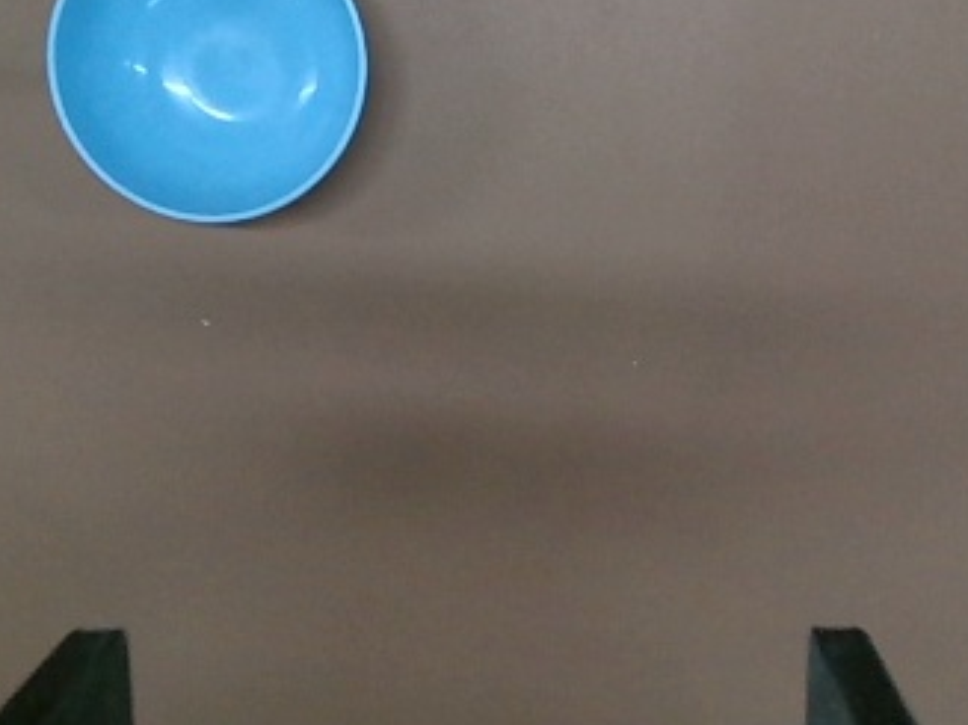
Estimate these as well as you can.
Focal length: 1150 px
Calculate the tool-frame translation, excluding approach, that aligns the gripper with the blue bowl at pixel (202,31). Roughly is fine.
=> left by 15 centimeters, then up by 12 centimeters
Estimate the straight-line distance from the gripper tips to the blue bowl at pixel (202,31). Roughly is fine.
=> 41 centimeters
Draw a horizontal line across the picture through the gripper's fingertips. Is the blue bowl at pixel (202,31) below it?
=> no
